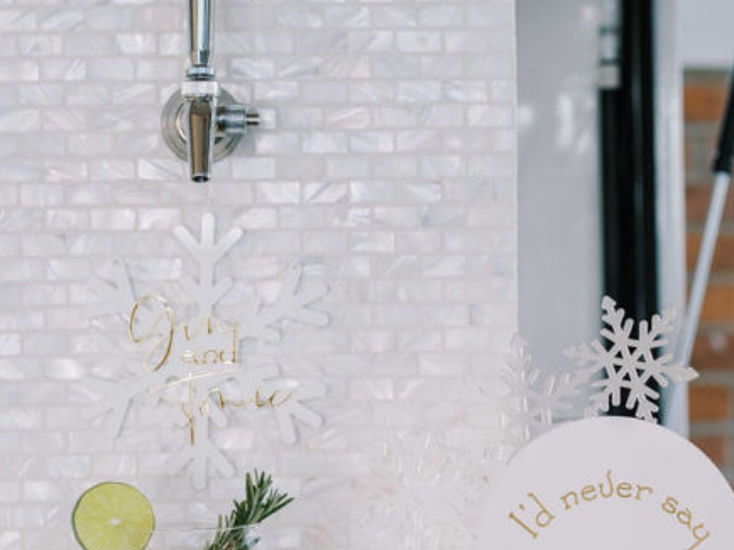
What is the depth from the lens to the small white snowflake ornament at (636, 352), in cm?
137.9
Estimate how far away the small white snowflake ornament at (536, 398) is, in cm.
140.6
